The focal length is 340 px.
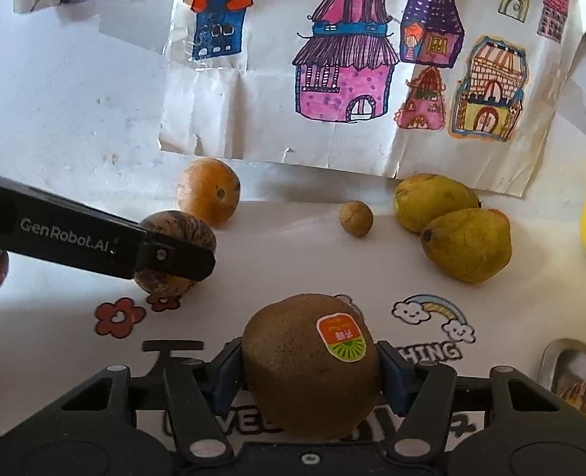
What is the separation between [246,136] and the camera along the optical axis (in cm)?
25.4

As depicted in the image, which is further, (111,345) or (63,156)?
(63,156)

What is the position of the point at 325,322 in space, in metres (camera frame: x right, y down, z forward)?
(0.011, 0.029, 0.119)

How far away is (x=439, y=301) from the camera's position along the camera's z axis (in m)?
0.220

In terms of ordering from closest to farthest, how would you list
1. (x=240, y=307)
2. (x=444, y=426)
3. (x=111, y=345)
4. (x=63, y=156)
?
(x=444, y=426) → (x=111, y=345) → (x=240, y=307) → (x=63, y=156)

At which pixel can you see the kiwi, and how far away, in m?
(308,371), 0.107 m

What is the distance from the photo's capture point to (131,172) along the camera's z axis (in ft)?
0.897

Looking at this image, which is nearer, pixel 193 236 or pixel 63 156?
pixel 193 236

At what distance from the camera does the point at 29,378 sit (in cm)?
13.4

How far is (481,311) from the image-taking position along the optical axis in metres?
0.214

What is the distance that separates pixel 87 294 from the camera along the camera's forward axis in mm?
188

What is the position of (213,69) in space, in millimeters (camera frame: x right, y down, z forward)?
(-60, -126, 234)

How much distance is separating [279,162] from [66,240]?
0.192m

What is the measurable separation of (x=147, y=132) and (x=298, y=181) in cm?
13.3

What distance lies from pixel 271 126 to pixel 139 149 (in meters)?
0.111

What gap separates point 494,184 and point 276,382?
0.316 m

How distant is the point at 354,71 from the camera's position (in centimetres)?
24.4

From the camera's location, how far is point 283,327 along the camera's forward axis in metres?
0.118
